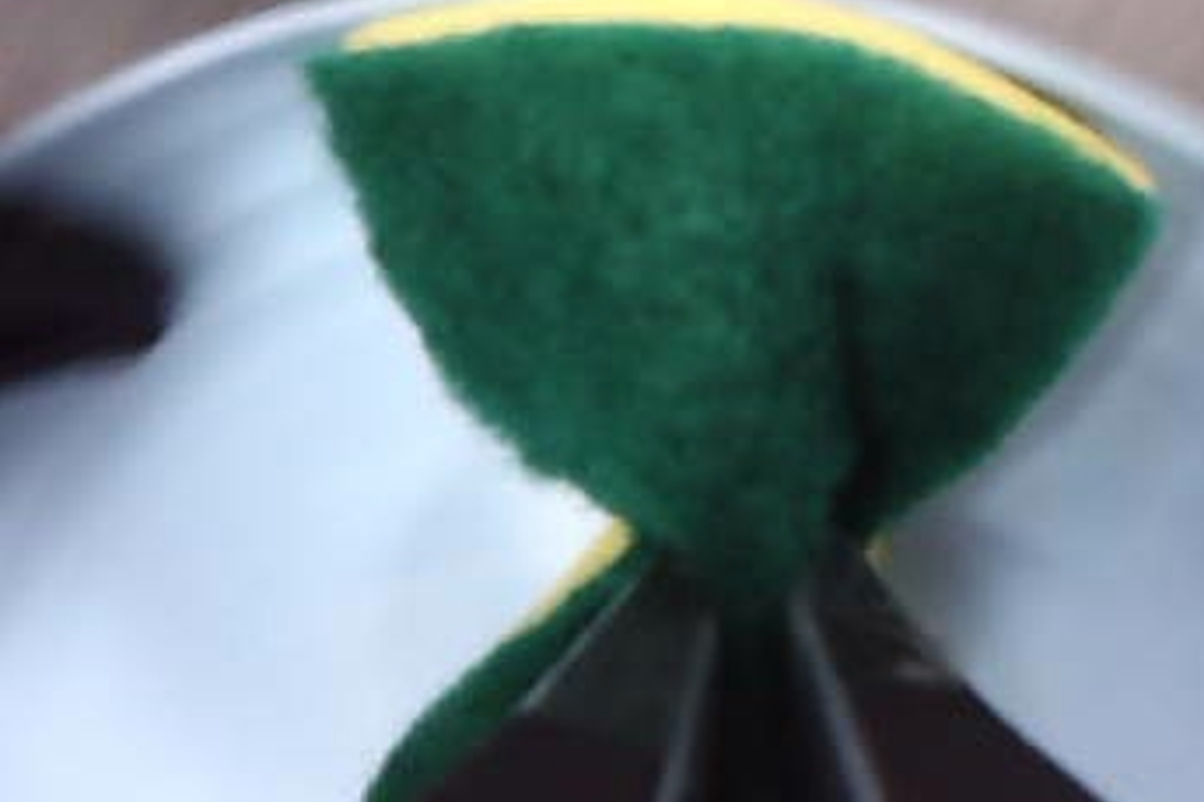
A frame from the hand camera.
Ignore everything else; how wide is the sponge seen at (750,253) (cm)? Round it. Digits only.
=> 6
From this vantage point, how far off is the sponge seen at (750,253) (cm)? Round it. Digits only.
=> 12
